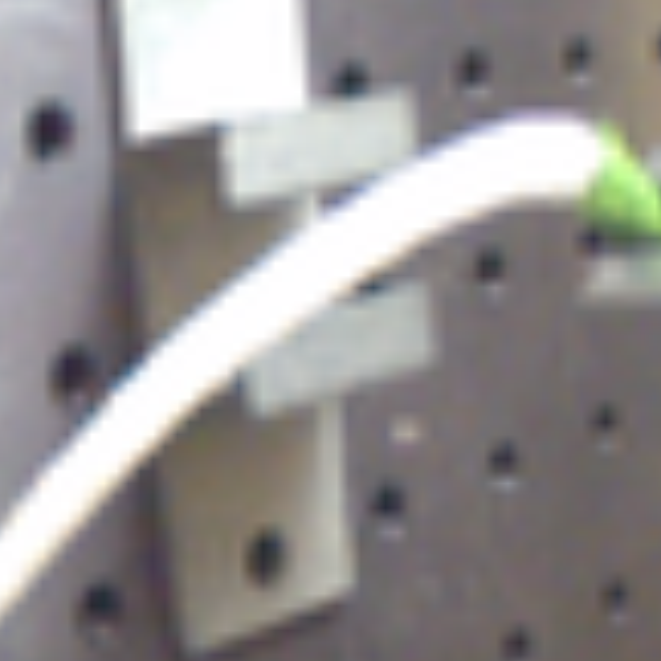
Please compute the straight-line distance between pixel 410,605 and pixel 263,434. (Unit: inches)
The Euclidean distance from pixel 410,605 to pixel 263,434 measures 1.5 in.
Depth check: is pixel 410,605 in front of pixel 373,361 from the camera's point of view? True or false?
False
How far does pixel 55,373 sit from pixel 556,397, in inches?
Pixel 55,373 lies at a distance from pixel 556,397 of about 3.4 in.
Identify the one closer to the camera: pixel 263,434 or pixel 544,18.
In this photo, of pixel 263,434 and pixel 544,18, the one closer to the camera is pixel 263,434.
